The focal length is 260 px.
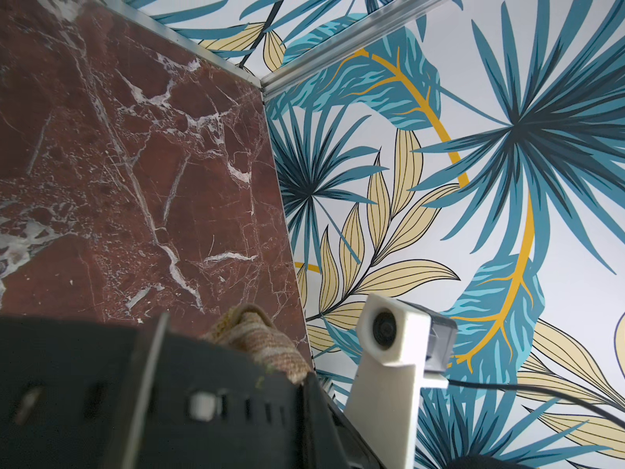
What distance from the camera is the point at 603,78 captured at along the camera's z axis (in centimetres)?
42.5

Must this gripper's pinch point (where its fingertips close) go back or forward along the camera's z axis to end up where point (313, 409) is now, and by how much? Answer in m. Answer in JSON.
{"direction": "back", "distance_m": 0.020}

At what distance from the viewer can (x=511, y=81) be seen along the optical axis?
472mm

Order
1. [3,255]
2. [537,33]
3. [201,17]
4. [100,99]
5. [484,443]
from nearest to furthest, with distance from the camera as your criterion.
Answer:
[3,255] → [100,99] → [201,17] → [537,33] → [484,443]

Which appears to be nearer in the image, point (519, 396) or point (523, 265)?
point (523, 265)

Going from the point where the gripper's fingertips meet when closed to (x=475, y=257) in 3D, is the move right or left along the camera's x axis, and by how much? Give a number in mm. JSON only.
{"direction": "right", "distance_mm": 315}

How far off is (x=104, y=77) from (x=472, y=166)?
0.59m

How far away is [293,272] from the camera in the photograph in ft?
2.04

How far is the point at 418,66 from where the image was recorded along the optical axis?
52.8 cm

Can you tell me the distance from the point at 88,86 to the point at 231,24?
0.911ft

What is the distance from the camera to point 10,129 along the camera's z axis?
224 mm

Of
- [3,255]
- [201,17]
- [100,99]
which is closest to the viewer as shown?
[3,255]

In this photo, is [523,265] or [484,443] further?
[484,443]

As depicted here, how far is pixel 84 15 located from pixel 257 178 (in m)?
0.33

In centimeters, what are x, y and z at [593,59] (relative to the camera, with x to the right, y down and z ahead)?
(42.4, -24.9, 42.7)

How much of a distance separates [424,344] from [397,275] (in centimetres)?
47.1

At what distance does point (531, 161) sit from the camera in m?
0.47

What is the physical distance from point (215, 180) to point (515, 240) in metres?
0.54

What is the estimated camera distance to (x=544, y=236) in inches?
18.76

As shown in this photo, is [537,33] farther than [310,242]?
No

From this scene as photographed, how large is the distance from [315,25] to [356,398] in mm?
597

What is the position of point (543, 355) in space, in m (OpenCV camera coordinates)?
(0.411, 0.202, 0.500)

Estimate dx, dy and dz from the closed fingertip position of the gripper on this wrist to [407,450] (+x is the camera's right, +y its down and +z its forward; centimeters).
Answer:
(5.3, 5.1, 4.0)

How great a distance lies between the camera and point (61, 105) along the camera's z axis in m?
0.26

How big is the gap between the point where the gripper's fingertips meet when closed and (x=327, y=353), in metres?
0.66

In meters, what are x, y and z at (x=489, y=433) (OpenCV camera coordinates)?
(0.357, 0.379, 0.560)

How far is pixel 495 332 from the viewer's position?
0.53 meters
